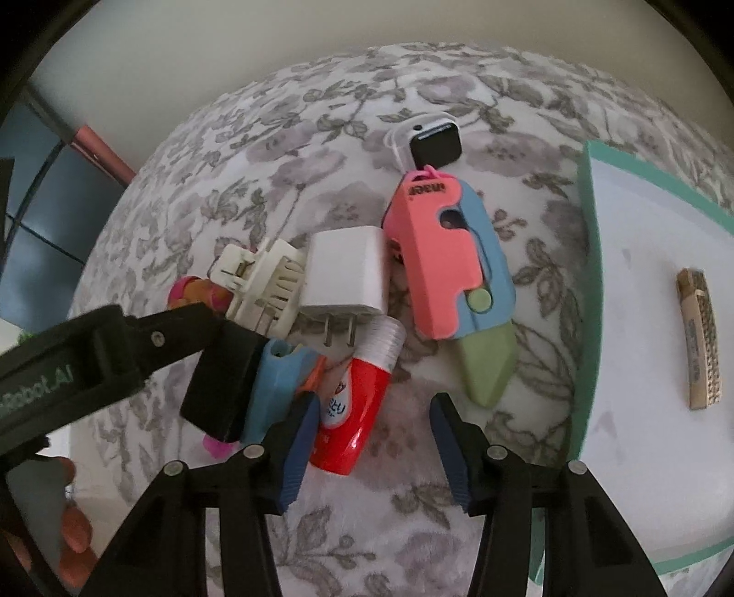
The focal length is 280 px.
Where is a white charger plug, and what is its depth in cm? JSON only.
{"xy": [347, 276], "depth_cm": 12.5}
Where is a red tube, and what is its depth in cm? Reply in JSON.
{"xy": [353, 413], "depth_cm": 11.2}
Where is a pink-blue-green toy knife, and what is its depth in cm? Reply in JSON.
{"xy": [454, 262], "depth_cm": 10.8}
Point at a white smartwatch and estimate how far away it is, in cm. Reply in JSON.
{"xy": [431, 140], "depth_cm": 14.3}
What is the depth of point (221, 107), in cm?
37.0
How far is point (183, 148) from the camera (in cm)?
34.8
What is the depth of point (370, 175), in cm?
17.6
